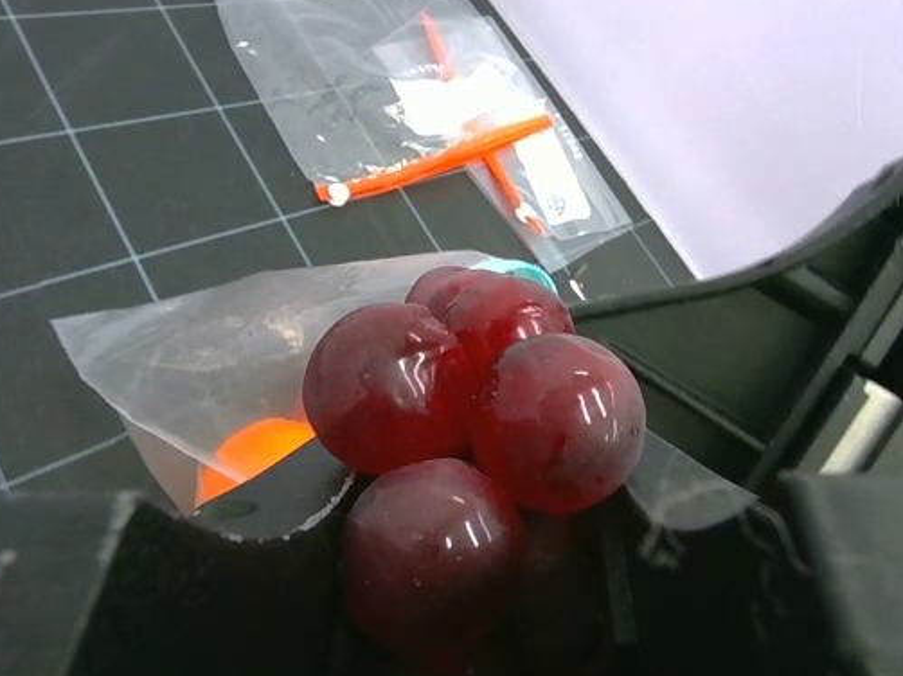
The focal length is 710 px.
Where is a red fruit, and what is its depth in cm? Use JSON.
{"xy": [560, 414], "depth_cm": 7.6}
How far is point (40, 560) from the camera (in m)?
0.032
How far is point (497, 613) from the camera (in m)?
0.077
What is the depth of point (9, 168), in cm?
44.4
